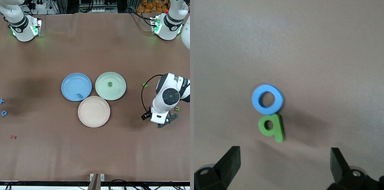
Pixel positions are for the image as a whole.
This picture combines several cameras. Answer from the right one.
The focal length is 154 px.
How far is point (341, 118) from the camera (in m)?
0.17
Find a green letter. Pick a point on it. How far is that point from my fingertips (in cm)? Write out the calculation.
Where the fingertips would meet: pixel (285, 154), depth: about 16.4 cm
Green letter: pixel (272, 126), depth: about 17.6 cm
Ahead = object depth - fingertip depth = 17.6 - 16.4 = 1.2 cm
Right of the fingertips: about -1.6 cm
Down from the fingertips: about -2.8 cm
Distance = sqrt(ahead^2 + right^2 + down^2) = sqrt(1.2^2 + (-1.6)^2 + (-2.8)^2) = 3.4 cm
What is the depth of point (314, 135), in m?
0.17
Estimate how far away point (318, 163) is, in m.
0.18
